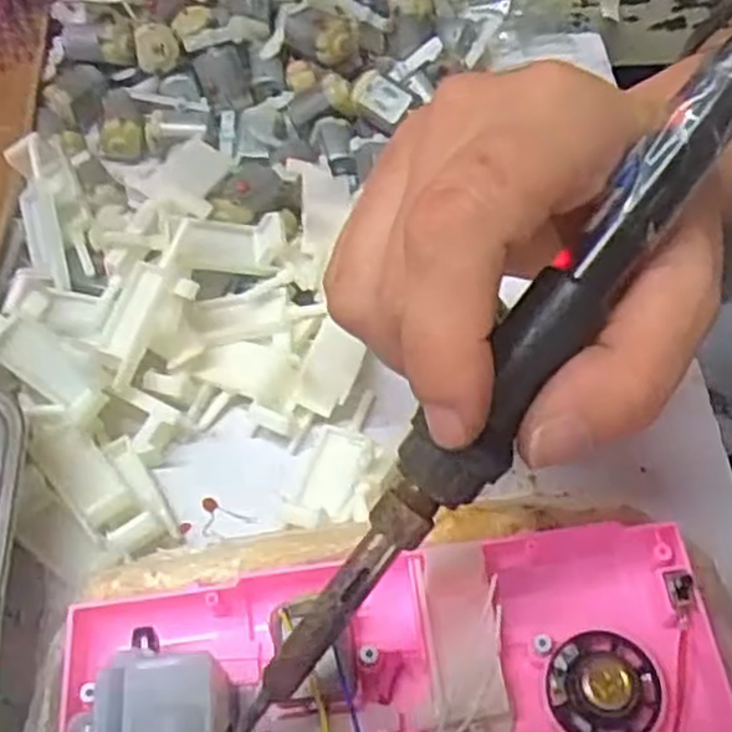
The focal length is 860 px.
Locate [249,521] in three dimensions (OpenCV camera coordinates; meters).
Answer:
(-0.038, 0.050, 0.283)

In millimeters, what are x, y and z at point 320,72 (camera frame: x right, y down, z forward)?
(-19, -124, 366)

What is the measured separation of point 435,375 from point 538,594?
10.2 centimetres

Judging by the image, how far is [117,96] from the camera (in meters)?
0.373

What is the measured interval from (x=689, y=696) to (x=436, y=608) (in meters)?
0.067

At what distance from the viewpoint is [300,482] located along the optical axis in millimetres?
291

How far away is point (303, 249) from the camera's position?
30.9cm

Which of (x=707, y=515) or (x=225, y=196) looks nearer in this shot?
(x=707, y=515)

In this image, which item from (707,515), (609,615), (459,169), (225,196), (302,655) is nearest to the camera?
(459,169)

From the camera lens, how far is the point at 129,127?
0.360 metres

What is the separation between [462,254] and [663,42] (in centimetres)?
34.9

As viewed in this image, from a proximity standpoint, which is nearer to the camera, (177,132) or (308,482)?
(308,482)

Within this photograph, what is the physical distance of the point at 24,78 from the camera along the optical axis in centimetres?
36.9

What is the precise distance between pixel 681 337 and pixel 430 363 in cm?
5.7

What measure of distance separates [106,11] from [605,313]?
0.326m

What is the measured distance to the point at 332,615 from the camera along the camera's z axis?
18.4cm

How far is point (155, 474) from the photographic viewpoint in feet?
0.964

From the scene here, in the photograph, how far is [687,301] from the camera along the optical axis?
0.182 m

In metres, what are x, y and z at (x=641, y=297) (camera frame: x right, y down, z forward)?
(0.059, -0.015, 0.183)

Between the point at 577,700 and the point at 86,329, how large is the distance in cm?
19.9

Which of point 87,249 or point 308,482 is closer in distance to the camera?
point 308,482

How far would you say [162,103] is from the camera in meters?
0.362

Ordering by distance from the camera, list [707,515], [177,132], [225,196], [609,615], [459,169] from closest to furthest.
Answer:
1. [459,169]
2. [609,615]
3. [707,515]
4. [225,196]
5. [177,132]
